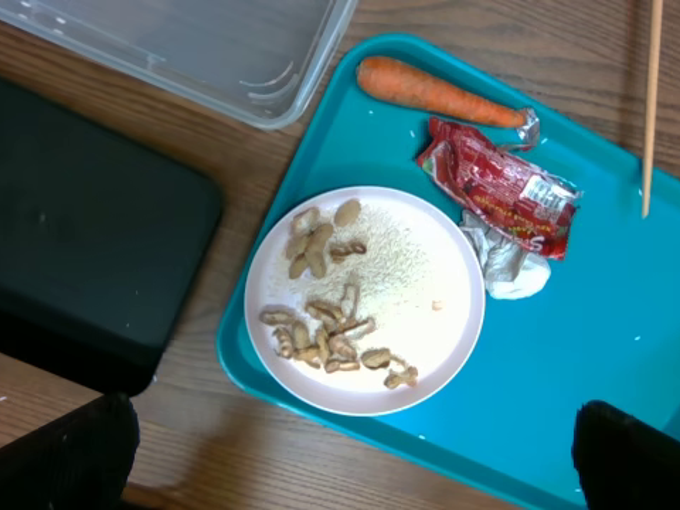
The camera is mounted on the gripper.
Prompt: Which horizontal and vertical shift centers the end effector on the carrot at [394, 82]?
Response: 2.6 cm to the right, 4.0 cm up

Prompt: What's the approach distance from the fingertips to the red wrapper at [502, 186]?
Response: approximately 26.5 cm

Prompt: How far in front of the tool tip does the teal tray at [641, 327] sit along the tool axis, ignoring sideways offset?
Response: approximately 25.6 cm

Prompt: To center the gripper on the red wrapper at [502, 186], go left or right?
Response: right

Prompt: Right or left: which way to slide the gripper toward the small white bowl at [337, 391]?
Response: left

